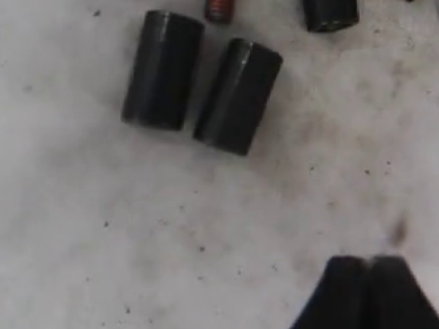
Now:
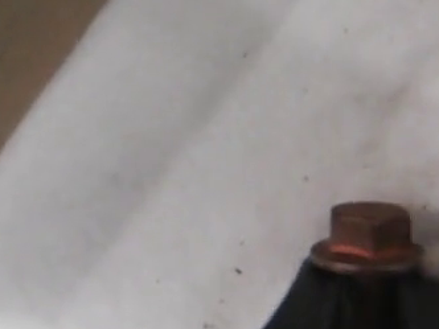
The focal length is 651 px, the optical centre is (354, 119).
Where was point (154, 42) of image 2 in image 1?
out of view
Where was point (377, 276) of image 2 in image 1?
out of view
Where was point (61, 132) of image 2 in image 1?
out of view
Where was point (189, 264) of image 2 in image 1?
out of view
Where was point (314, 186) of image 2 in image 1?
out of view
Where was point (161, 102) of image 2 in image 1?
out of view
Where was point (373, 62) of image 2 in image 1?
out of view
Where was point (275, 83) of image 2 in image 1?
out of view
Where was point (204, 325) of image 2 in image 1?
out of view
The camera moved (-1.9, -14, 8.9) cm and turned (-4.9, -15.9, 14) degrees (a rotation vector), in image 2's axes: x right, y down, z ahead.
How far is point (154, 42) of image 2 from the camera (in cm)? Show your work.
Match in image 1: out of view, so can't triangulate
Depth ~ 12.3 cm
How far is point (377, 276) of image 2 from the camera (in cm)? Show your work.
Match in image 1: out of view, so can't triangulate
Depth ~ 10.7 cm
